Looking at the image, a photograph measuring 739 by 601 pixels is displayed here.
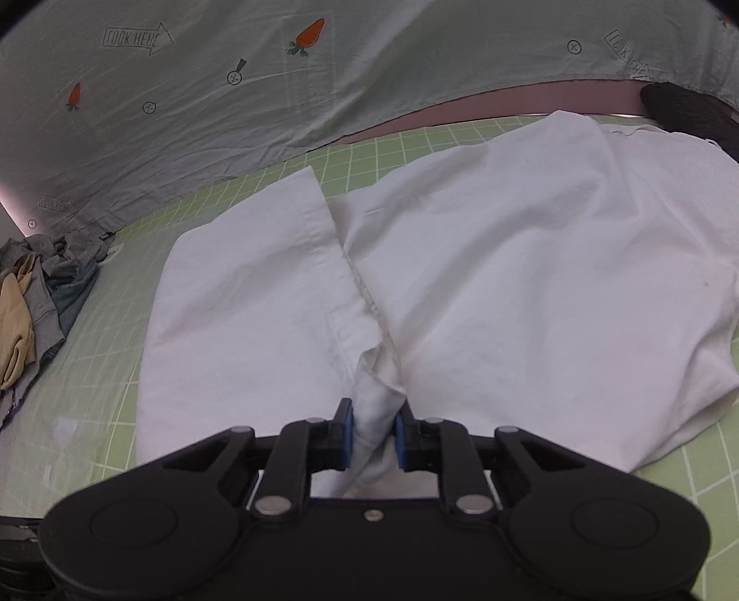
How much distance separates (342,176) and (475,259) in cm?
26.7

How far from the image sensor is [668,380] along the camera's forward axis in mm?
136

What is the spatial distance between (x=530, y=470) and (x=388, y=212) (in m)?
0.269

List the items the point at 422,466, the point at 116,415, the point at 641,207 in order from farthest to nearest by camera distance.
1. the point at 116,415
2. the point at 641,207
3. the point at 422,466

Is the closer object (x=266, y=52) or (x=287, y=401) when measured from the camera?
(x=287, y=401)

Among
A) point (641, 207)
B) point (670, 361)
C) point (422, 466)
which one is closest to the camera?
point (422, 466)

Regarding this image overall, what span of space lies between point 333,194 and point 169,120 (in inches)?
15.48

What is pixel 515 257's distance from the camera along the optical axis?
0.233 meters

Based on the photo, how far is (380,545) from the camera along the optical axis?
0.047 metres

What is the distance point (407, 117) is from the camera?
1.561ft

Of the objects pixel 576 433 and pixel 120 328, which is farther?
pixel 120 328

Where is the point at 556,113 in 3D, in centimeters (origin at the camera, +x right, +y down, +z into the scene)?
(20.1, -23.4, 29.4)

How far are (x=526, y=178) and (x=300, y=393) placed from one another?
0.270 meters

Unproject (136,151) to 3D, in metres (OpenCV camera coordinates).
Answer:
(-0.485, -0.343, 0.506)

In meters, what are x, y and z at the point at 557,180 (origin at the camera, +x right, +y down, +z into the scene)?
(0.164, -0.128, 0.262)

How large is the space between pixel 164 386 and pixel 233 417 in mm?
79

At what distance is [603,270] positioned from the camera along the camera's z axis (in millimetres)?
208

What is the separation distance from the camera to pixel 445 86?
44.3 cm

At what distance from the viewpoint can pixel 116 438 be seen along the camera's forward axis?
0.260 meters

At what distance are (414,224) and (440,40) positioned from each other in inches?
14.09

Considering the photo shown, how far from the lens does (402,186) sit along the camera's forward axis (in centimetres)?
30.4

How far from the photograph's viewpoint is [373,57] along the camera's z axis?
0.398 meters

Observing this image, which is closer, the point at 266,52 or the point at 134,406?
the point at 134,406
